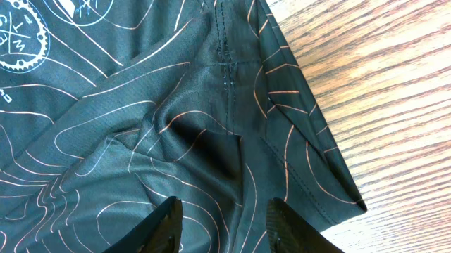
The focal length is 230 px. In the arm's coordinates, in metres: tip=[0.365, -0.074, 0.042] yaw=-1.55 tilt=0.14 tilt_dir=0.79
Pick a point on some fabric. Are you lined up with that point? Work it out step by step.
Fabric: at (158, 106)
Where the gripper would land: (230, 159)
Offset right in the picture ≈ -0.043 m
Offset up in the picture ≈ 0.030 m
Picture right, in the arm's axes = (cos(yaw), sin(yaw)) = (cos(-1.55), sin(-1.55)) = (0.021, -1.000)
Picture up, in the arm's axes = (-sin(yaw), cos(yaw)) = (1.000, 0.021)
Move = offset right · picture right + offset up · picture up = -0.043 · (0.021, -1.000) + 0.030 · (1.000, 0.021) = (0.029, 0.044) m
New position = tip + move = (0.365, -0.074) + (0.029, 0.044) = (0.394, -0.030) m
Distance to move = √(0.029² + 0.044²) = 0.053 m
Lined up (within 0.02 m)? 0.053 ≥ 0.02, so no
